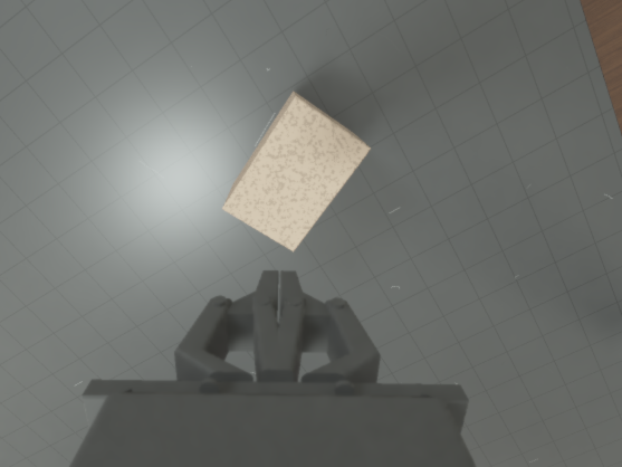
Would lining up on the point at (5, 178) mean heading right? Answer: No
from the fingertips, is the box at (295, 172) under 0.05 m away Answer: No
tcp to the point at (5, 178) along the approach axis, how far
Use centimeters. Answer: About 17.0 cm
